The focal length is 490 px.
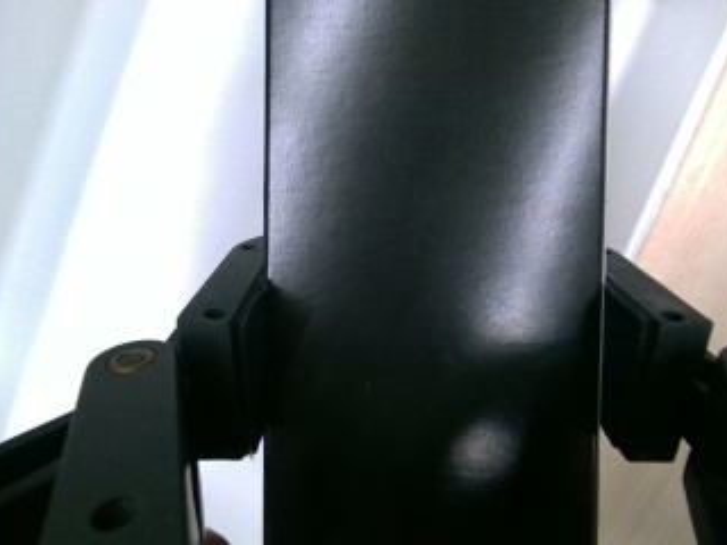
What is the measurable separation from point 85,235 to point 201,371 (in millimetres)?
136

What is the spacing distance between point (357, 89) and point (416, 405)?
0.181ft

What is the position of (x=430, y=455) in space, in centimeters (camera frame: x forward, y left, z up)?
(8.5, -1.2, -3.2)

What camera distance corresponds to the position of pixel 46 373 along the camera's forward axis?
0.19 m

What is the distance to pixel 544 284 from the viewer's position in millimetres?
83

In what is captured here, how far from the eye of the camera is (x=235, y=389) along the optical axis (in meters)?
0.08

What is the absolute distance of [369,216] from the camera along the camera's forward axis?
0.279ft

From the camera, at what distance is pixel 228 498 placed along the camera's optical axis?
0.619 feet

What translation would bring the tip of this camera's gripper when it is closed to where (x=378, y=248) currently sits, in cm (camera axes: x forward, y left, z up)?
(-2.8, 1.2, 1.2)

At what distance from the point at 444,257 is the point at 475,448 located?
34mm

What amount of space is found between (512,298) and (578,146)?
28 millimetres

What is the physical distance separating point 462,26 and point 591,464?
0.258 feet

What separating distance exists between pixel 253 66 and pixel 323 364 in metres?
0.13

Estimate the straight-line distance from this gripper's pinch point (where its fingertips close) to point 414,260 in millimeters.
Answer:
31

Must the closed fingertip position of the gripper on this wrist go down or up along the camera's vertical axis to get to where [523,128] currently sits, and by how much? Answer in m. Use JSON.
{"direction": "up", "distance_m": 0.032}

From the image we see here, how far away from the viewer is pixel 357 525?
3.41 inches

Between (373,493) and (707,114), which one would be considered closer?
(373,493)

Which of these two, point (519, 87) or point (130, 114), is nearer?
point (519, 87)

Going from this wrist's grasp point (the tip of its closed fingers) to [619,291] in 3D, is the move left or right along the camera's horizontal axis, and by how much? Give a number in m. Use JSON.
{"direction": "right", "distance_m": 0.029}

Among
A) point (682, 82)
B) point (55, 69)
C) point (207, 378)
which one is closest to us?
point (207, 378)

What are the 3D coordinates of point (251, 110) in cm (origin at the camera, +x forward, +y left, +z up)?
(17.4, 3.9, 5.7)

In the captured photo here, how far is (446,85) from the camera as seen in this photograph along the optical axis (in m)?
0.08

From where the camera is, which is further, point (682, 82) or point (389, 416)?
point (682, 82)

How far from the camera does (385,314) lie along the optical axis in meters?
0.09

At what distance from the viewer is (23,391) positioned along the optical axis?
19.4 cm

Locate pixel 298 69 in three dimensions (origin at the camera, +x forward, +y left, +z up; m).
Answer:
(0.085, 0.011, 0.035)

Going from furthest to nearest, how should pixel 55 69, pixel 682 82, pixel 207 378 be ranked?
pixel 55 69 > pixel 682 82 > pixel 207 378
